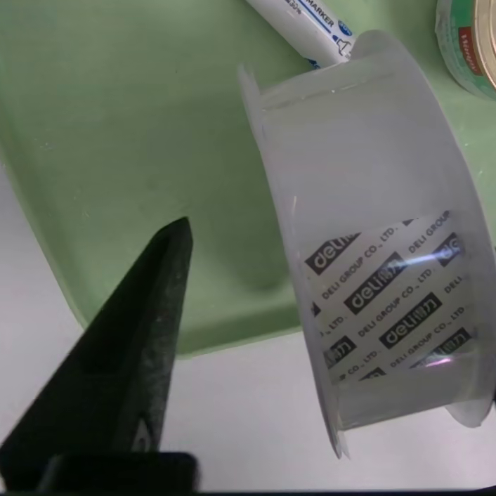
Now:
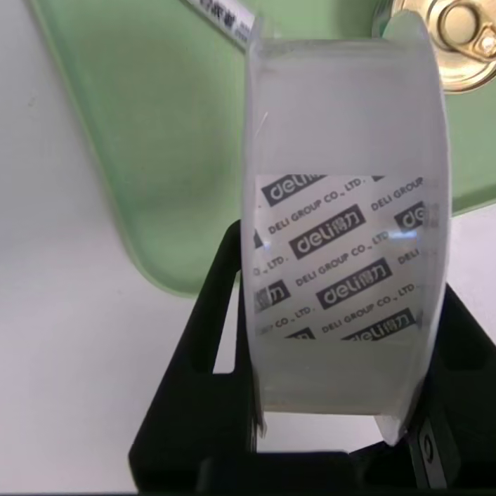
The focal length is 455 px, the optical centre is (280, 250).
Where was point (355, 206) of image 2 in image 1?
moved
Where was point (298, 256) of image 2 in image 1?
moved
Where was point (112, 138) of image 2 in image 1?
[41, 147]
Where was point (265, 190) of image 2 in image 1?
moved
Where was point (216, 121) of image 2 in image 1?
[191, 130]
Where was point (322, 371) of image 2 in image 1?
moved
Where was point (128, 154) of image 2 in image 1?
[65, 170]
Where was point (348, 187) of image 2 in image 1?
moved
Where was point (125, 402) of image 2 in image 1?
hidden
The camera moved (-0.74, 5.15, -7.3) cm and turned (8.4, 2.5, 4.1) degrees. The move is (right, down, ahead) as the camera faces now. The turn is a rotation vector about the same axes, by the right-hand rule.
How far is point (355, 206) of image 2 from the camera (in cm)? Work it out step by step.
Same point in image 1: it moved, so can't triangulate
Estimated depth ≈ 8.2 cm
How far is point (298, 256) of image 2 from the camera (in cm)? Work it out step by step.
Same point in image 1: it moved, so can't triangulate
Estimated depth ≈ 8.4 cm
